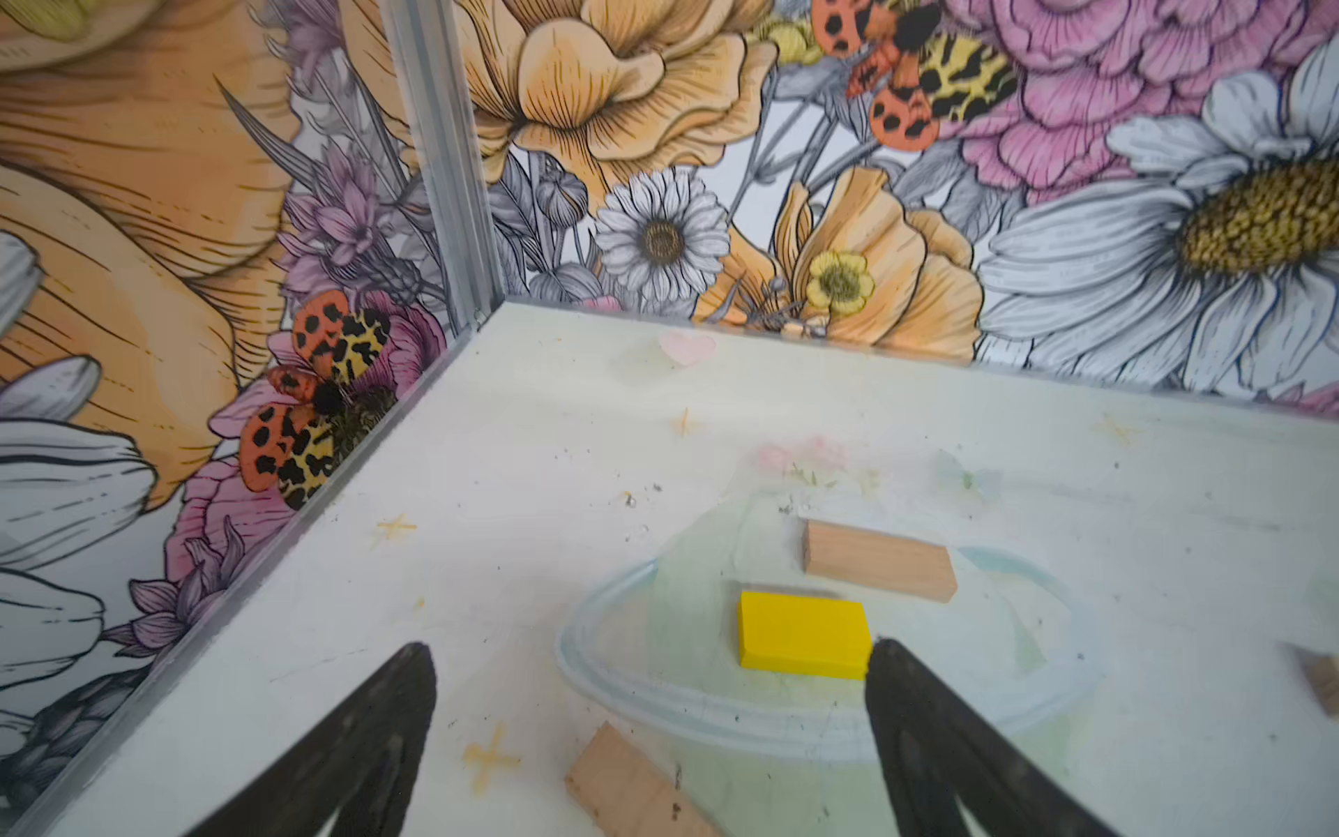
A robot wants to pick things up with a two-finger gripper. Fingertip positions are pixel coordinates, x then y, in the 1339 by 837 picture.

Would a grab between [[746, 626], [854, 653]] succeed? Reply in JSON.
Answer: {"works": false, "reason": "too_narrow"}

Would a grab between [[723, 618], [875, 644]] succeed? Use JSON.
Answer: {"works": true}

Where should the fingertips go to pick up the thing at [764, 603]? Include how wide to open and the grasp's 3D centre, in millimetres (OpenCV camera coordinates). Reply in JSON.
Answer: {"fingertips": [[792, 587], [808, 701]], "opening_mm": 53, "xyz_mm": [73, 109, 233]}

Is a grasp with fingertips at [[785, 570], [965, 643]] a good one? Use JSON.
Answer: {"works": false, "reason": "slips"}

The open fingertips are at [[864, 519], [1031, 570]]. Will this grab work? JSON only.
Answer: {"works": false, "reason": "misses"}

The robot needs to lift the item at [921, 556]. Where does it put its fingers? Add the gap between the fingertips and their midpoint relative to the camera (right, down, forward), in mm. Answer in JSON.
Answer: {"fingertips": [[793, 538], [962, 599]], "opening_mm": 90, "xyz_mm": [124, 86, 263]}

